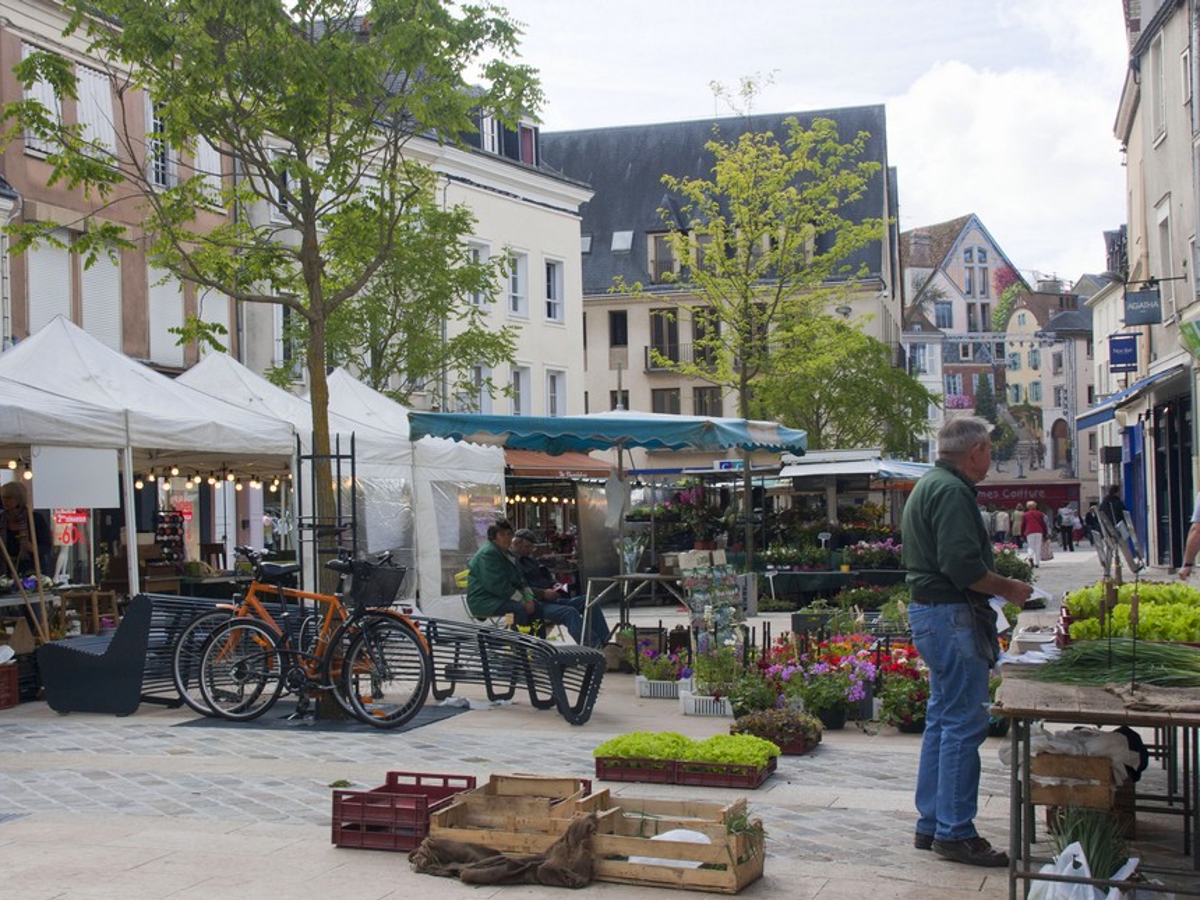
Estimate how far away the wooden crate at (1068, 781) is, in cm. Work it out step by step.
Endpoints: (1029, 781), (1118, 787)
True size ≈ 35.3 cm
Size in the image = sqrt((1118 - 1029)^2 + (787 - 781)^2) = 89 px
Focal length ≈ 1530 px
Depth = focal length * true size / size in the image = 1530 * 35.3 / 89 = 606.8 cm
